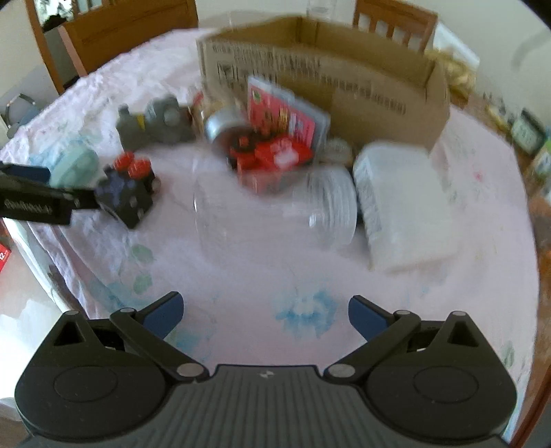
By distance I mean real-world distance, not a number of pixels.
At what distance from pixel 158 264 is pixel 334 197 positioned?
0.403ft

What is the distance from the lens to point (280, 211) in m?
0.190

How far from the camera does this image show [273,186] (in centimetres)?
18.7

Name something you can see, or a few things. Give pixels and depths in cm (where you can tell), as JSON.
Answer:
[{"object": "white container", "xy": [403, 203], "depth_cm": 14.7}, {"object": "clear jar", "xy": [276, 207]}]

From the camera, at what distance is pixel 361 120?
19.7 centimetres

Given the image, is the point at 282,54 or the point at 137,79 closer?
the point at 282,54

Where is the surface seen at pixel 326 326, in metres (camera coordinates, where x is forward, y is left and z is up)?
(0.150, -0.036, -0.056)

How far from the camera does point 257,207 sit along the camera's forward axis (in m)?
0.191

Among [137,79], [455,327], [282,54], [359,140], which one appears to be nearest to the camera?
[455,327]

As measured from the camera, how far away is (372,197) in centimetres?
15.5

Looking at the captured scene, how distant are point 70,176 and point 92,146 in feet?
0.205

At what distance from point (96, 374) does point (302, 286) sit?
0.133 m

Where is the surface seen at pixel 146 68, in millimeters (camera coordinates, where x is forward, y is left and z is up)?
(315, 198, 274)

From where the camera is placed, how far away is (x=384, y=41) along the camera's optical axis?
0.285 meters

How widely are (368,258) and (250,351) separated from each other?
0.337ft

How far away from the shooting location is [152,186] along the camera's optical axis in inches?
7.10

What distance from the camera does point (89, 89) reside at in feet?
0.960

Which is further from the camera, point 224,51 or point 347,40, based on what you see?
point 347,40
